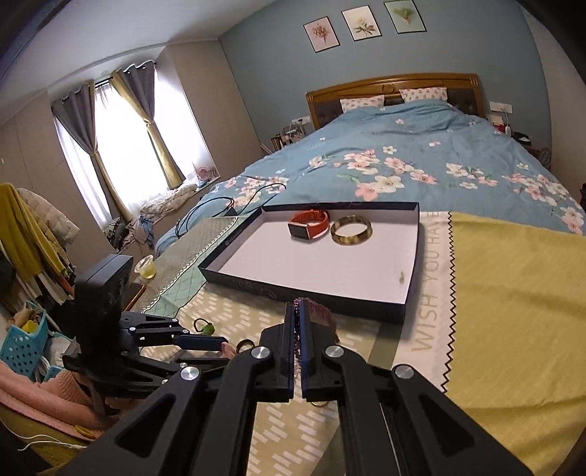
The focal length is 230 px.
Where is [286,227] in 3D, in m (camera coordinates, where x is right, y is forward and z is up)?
(-0.015, 0.407, 0.047)

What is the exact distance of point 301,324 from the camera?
0.331 ft

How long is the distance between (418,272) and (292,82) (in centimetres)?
268.5

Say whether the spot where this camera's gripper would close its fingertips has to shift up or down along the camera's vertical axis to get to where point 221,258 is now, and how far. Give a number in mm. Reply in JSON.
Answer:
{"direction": "up", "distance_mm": 28}

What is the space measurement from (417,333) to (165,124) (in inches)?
116.11

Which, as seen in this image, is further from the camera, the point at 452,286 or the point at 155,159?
the point at 155,159

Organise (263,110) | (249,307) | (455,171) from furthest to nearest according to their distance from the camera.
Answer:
(263,110) → (455,171) → (249,307)

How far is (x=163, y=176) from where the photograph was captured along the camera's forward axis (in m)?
2.24

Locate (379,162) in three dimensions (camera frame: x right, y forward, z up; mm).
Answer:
(301, 711, 321)

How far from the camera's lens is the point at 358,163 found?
70.0cm

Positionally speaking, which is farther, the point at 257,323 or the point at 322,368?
the point at 257,323

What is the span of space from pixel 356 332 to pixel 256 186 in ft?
3.21

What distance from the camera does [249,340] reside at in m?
0.23

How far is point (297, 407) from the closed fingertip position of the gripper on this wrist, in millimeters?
98

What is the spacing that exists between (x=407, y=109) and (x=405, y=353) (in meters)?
1.94

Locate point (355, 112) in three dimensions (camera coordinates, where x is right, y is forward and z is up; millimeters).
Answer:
(543, 1654, 1242)

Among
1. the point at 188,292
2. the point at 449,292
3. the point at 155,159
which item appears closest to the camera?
the point at 449,292

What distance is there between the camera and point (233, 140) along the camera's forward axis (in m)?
2.51

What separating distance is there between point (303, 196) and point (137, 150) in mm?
2407

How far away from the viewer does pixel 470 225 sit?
0.24 metres

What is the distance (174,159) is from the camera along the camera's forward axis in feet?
7.39

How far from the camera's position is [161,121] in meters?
1.97

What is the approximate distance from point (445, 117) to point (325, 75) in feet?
4.46

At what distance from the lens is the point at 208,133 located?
2.21 metres

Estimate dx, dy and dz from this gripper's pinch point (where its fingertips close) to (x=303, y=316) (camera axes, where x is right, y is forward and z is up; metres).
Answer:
(0.004, -0.023, 0.006)

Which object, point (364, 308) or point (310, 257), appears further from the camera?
point (310, 257)

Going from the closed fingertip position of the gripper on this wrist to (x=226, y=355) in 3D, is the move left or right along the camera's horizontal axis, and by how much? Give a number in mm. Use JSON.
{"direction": "left", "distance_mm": 74}
